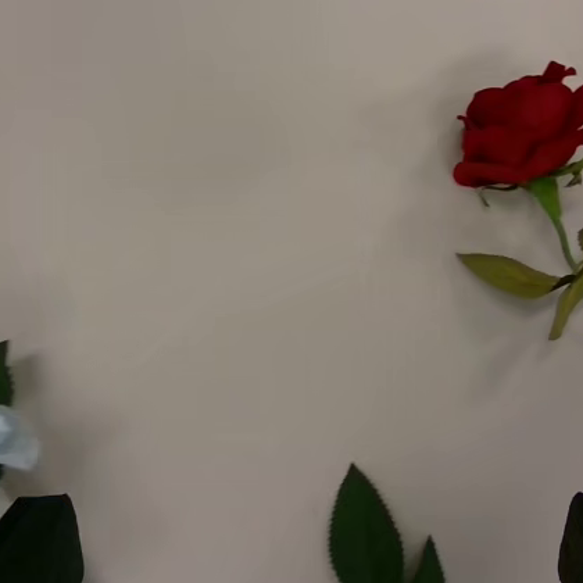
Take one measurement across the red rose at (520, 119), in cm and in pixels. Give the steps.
True size: about 5.7 cm
Endpoints: (506, 84), (542, 175)
Apparent size = sqrt((542 - 506)^2 + (175 - 84)^2) = 98 px
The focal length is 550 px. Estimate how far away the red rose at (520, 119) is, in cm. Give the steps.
Distance = focal length * true size / apparent size = 550 * 5.7 / 98 = 32.0 cm
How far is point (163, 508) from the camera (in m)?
0.298
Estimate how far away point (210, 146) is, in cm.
33.7
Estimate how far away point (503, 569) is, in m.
0.327
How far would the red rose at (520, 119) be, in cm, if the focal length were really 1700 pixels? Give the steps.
Distance = focal length * true size / apparent size = 1700 * 5.7 / 98 = 98.9 cm
